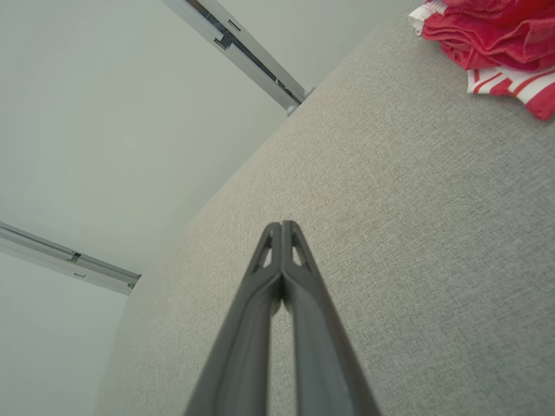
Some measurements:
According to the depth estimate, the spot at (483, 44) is 19.7 cm from the camera.
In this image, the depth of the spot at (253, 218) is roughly 37.2 cm.
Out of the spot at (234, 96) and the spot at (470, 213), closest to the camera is the spot at (470, 213).
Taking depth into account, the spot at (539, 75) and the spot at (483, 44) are 4.5 cm apart.
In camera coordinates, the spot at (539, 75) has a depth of 17.1 cm.
